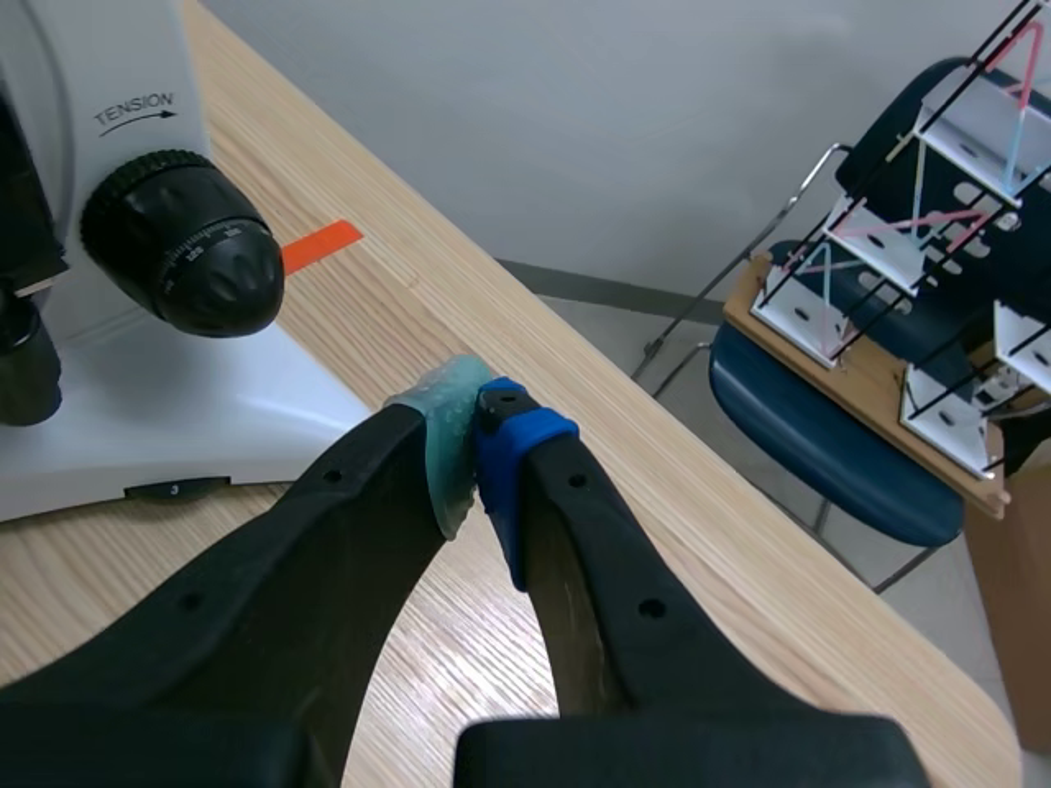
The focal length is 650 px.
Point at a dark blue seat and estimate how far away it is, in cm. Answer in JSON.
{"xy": [793, 422], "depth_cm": 93.3}
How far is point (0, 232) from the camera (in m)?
0.14
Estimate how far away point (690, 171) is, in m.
1.25
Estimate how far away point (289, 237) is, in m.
0.42
